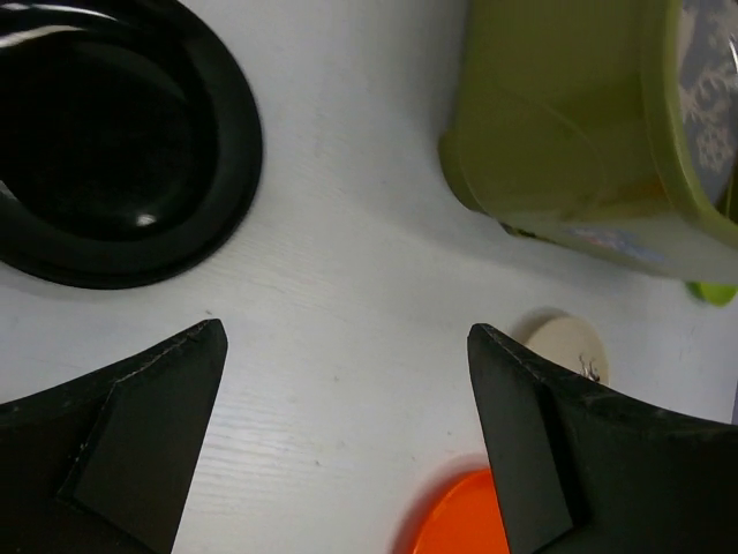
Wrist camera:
Input: From the tips of the fingers, how far forward along the approach axis is the black plate at pixel (110, 140)?
[A] 11.2 cm
[B] 7.2 cm
Output: A
Input: Should the end effector go left or right so it's aligned with the black plate at pixel (110, 140)?
[A] left
[B] right
Output: A
